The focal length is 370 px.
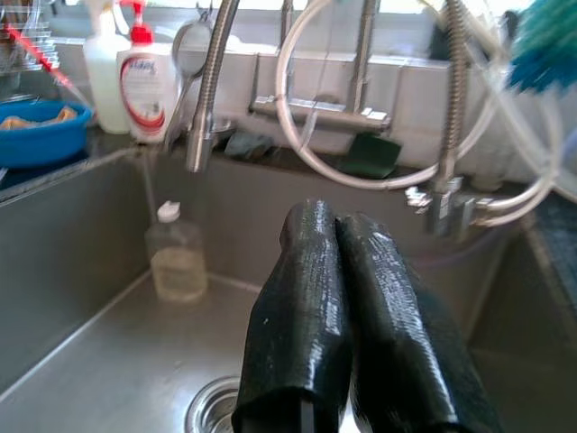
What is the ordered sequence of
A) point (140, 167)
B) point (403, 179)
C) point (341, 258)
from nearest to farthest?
point (341, 258), point (403, 179), point (140, 167)

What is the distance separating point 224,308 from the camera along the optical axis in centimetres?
54.2

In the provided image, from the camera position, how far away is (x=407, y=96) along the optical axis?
43.9cm

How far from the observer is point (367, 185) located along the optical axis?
404mm

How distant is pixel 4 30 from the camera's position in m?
0.52

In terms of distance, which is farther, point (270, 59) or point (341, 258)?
point (270, 59)

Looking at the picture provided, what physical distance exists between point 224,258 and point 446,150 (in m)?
0.39

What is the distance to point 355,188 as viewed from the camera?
17.82 inches

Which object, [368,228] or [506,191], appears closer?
[368,228]

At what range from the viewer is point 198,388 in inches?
16.94

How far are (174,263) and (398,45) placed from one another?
42.3 cm

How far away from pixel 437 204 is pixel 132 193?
0.45 meters

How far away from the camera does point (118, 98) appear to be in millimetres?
537

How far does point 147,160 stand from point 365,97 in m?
0.35

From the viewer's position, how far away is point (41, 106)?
541mm

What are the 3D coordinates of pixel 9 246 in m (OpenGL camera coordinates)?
(-0.310, -0.036, -0.399)

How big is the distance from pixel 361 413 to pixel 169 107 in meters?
0.53

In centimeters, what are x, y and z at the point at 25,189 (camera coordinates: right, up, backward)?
(-29.5, 2.7, -40.4)

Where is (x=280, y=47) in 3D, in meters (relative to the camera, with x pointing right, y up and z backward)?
(-0.009, 0.208, -0.448)

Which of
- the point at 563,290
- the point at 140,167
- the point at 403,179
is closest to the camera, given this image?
the point at 563,290

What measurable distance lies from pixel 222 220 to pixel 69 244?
0.673 feet

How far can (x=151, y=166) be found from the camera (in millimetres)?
576

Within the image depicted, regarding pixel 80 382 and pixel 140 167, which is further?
pixel 140 167
